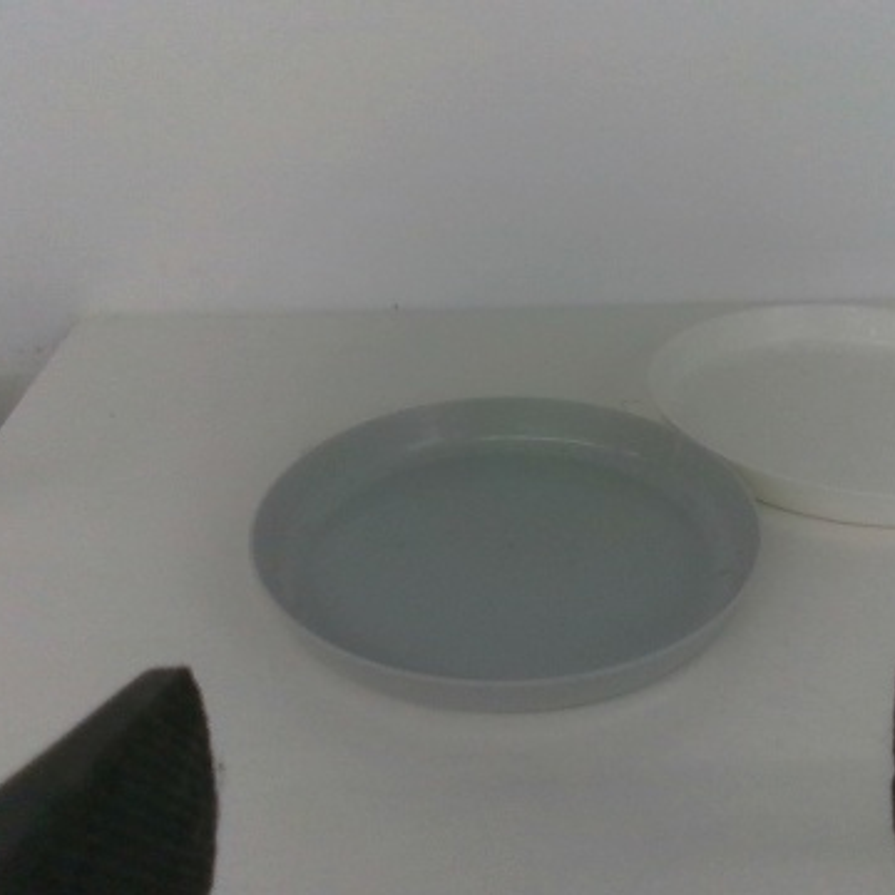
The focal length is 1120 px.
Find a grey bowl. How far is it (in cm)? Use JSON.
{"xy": [505, 543], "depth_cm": 44.3}
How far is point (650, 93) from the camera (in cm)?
58.9
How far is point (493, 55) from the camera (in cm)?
57.7
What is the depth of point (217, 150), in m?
0.59
